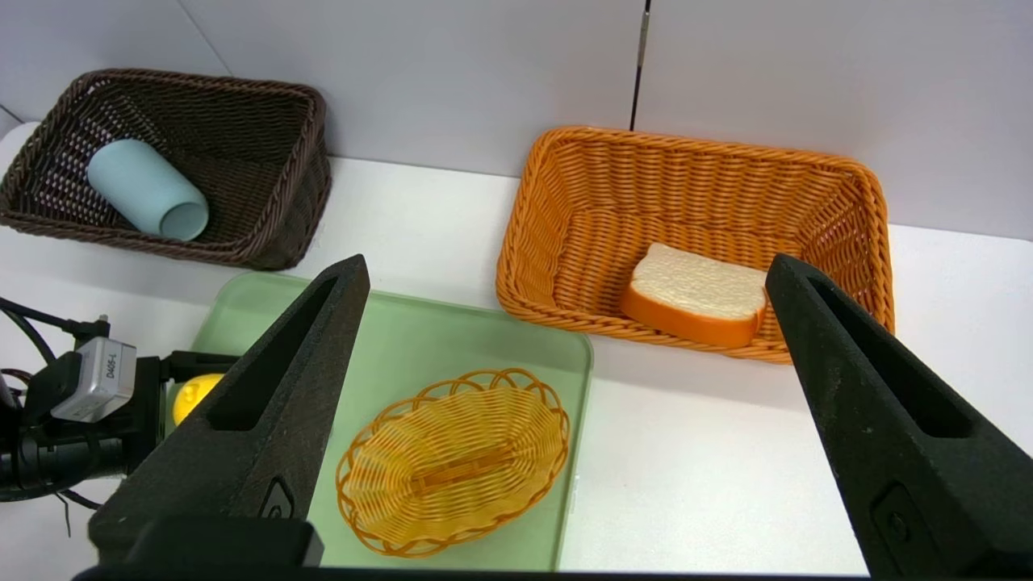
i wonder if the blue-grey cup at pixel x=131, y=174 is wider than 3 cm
Yes
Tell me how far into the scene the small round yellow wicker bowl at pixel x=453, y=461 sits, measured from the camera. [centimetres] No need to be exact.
The small round yellow wicker bowl at pixel x=453, y=461 sits about 43 cm away.
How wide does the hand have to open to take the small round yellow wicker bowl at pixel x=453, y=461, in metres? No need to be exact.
0.12 m, roughly.
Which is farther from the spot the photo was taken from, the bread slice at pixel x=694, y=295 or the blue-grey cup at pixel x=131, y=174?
The blue-grey cup is further.
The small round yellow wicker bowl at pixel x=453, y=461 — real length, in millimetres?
Estimated 181 mm.
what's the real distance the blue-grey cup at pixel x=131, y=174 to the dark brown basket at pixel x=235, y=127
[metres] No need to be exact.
It comes to 0.11 m.
